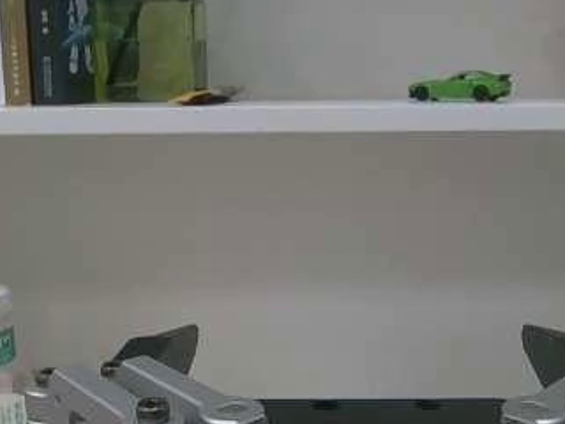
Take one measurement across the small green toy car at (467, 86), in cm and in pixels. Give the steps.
True size ≈ 8.3 cm
Endpoints: (408, 86), (512, 86)
Size in pixels = 512 − 408 = 104 px
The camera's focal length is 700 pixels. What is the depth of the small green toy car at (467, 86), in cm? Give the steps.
Depth = focal length × true size / size in pixels = 700 × 8.3 / 104 = 55.9 cm
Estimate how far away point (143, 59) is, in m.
0.588
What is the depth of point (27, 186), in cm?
72.9
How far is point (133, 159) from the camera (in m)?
0.726
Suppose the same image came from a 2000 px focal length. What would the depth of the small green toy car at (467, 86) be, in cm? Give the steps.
Depth = focal length × true size / size in pixels = 2000 × 8.3 / 104 = 159.6 cm
